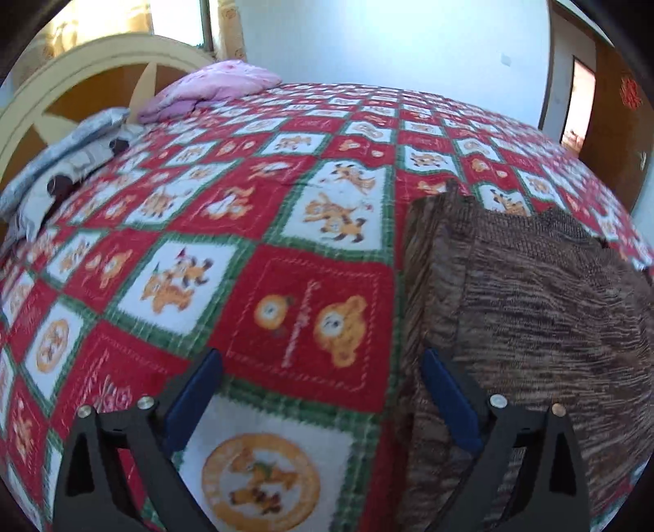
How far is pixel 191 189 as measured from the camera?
237 mm

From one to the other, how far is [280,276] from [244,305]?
1.15 inches

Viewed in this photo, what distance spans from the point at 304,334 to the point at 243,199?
0.14 m

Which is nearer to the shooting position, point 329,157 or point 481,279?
point 481,279

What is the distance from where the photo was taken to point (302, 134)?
336 mm

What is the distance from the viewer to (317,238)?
0.18 m

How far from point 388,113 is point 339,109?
0.11 metres

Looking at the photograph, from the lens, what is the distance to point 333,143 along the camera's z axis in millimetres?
309

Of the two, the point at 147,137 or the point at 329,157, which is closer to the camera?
the point at 329,157

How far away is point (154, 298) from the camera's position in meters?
0.14

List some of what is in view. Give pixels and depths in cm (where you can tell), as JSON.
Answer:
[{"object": "brown knitted garment", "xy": [531, 311], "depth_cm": 10.8}, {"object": "checked bedspread", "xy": [311, 262], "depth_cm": 16.1}, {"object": "cream headboard", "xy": [82, 53]}]

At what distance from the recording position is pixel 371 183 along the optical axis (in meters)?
0.23

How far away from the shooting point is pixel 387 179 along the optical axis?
23.9 cm

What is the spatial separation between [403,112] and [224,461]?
0.65 m

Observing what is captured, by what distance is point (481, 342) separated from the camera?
0.333ft

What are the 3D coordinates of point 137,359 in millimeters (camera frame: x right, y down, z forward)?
(-103, 46, 108)

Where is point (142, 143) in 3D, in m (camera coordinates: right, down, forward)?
(-0.482, -0.366, 0.477)

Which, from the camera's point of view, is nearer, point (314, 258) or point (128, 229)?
point (314, 258)
